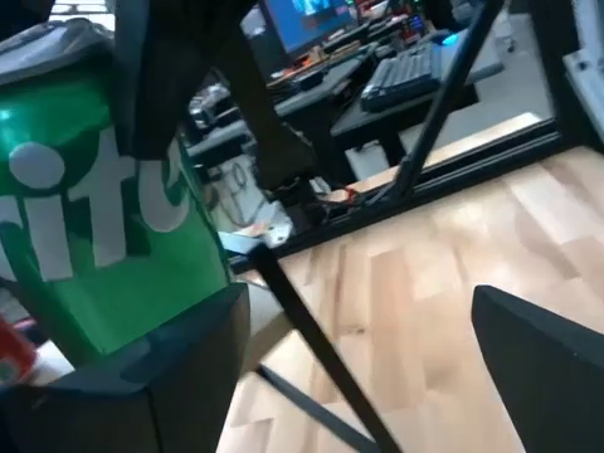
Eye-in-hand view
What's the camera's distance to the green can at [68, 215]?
Around 10.8 centimetres.
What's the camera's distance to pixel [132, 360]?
Around 6.6 centimetres.
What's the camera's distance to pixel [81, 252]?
Around 11.4 centimetres.
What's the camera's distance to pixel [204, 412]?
Around 7.8 centimetres.
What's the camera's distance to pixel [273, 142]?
Around 49.8 centimetres.
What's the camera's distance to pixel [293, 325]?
Around 18.4 centimetres.
